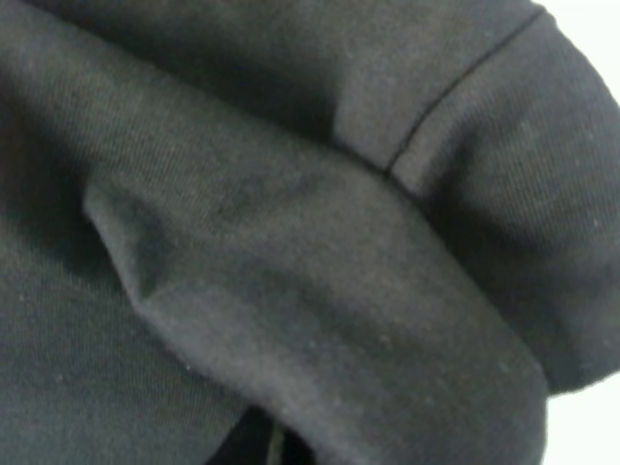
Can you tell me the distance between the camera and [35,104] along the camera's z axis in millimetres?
112

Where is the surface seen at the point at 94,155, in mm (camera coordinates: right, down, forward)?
(-41, -16, 113)

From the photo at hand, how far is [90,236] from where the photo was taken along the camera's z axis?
12.2cm

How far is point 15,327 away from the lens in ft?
0.41

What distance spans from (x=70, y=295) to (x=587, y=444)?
117mm

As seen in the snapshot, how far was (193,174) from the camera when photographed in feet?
0.36

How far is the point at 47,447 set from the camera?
5.24 inches

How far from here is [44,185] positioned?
0.12 m

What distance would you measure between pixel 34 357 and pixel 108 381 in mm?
16

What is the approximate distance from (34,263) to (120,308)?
19mm

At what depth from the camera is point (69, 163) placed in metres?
0.12

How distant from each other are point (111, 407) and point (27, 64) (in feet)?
0.24

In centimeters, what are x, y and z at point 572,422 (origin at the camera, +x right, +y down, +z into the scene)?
(5.8, 4.1, 12.9)

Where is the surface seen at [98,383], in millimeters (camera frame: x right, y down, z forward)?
(-46, 32, 128)

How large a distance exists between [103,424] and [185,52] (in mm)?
82

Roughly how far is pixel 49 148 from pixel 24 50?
0.060 ft

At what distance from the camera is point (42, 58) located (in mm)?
109

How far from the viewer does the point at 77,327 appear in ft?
0.41
